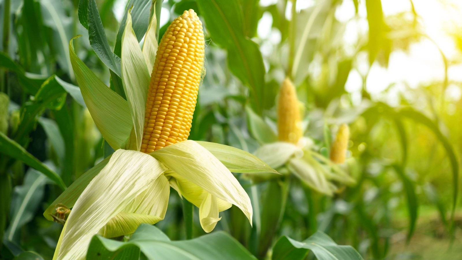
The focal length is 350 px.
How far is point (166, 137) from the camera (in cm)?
41.3
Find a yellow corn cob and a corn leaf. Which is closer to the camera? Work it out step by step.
Yellow corn cob: at (174, 83), depth: about 40.7 cm
Corn leaf: at (170, 248), depth: about 33.2 cm
Compare the depths: 33.2 < 40.7
Closer to the camera: corn leaf
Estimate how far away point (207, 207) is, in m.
0.395
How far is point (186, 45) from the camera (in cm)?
41.7
